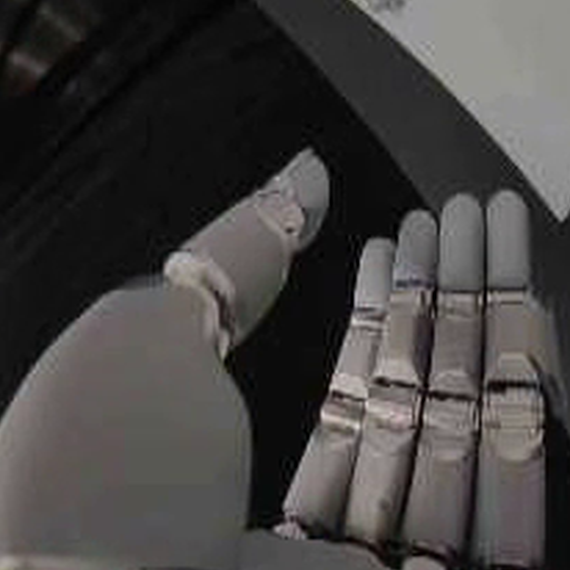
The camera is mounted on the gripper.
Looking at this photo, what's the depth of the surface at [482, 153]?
Approximately 9.1 inches.
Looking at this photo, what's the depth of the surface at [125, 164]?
Approximately 57.8 inches.
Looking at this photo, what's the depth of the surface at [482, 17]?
Approximately 6.3 inches.
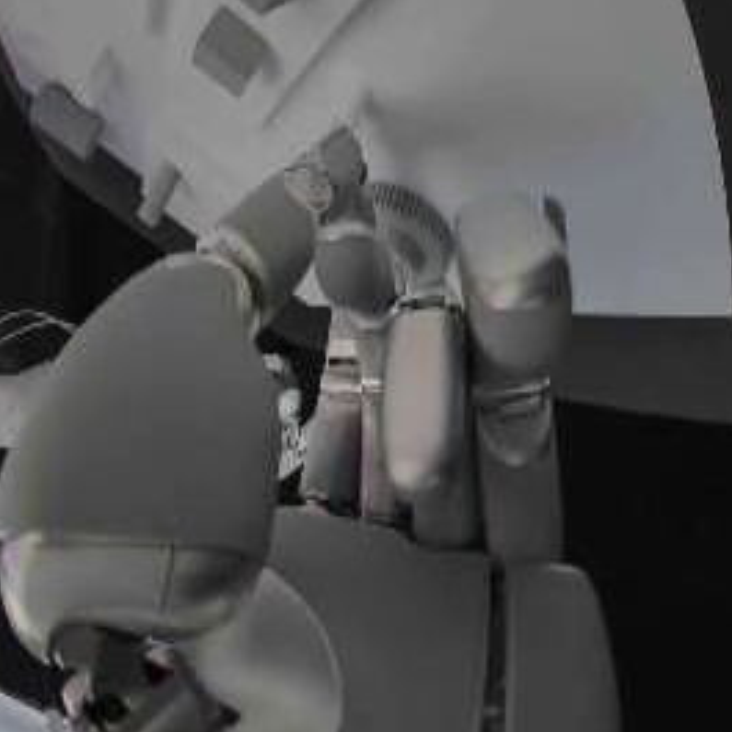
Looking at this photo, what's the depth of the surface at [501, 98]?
Approximately 4.0 inches.
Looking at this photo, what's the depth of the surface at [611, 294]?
Approximately 6.2 inches.
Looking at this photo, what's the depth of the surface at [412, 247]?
Approximately 6.9 inches.
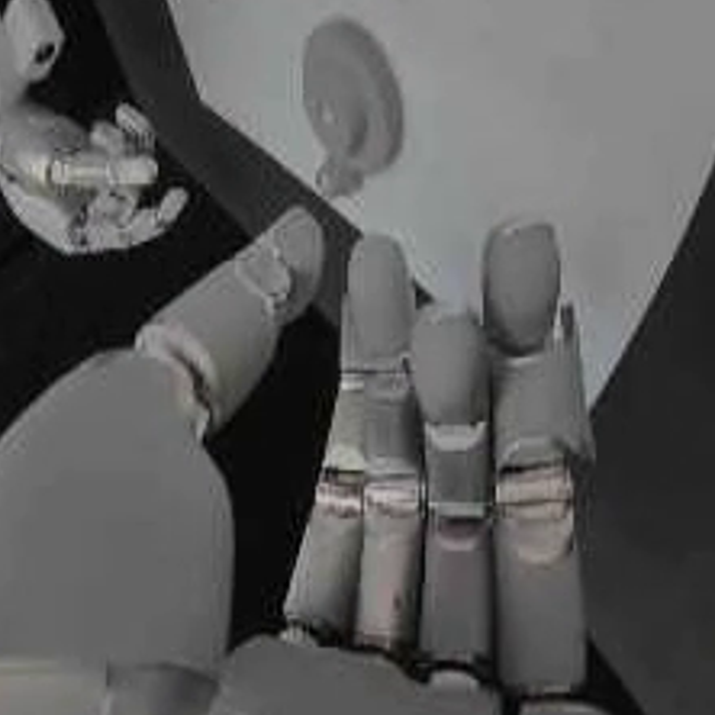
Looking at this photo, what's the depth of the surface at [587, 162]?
Approximately 4.9 inches.
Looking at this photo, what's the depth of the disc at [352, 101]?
Approximately 7.0 inches.
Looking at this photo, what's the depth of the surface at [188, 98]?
Approximately 16.4 inches.
